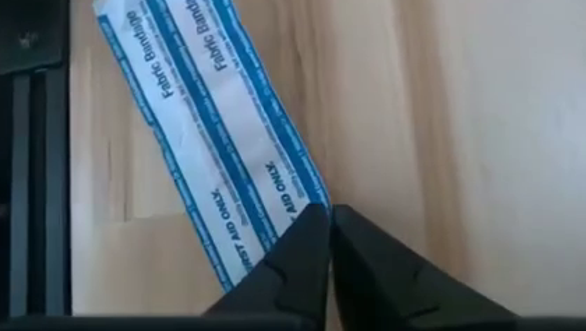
Please report the distance between the lens and the spot at pixel (203, 270).
0.101 m
How far is the spot at pixel (456, 199) from where the picture was taken?
0.088 m
Tell me the distance from the camera to the spot at pixel (396, 127).
0.093 m
How far away does the spot at pixel (449, 60) sit from the point where this was shot?
0.091 m
how far away is the spot at pixel (297, 171) from the camera in this shot
0.096 m
Range to the spot at pixel (306, 20)?
0.099 m
Work out how far the spot at pixel (374, 185) is from the camera's viewpoint.
0.093 m
